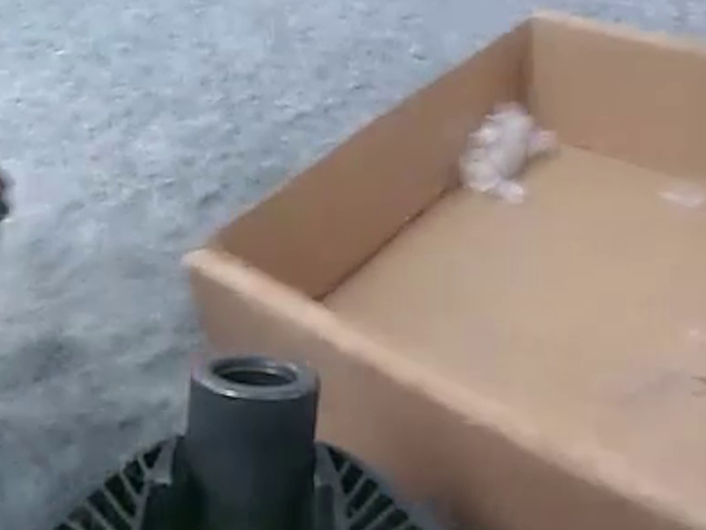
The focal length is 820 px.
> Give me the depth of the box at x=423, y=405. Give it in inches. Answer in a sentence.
It's roughly 5.6 inches from the lens.
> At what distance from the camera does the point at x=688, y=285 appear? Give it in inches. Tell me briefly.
About 8.6 inches from the camera.
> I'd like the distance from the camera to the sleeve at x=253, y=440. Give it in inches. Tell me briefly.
4.3 inches or so.
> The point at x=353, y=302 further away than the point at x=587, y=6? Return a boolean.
False
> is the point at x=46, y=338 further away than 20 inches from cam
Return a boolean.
False
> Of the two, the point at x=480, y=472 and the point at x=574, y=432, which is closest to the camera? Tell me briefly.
The point at x=480, y=472, I think.
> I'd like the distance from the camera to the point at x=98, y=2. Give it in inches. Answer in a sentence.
The camera is 17.4 inches from the point at x=98, y=2.
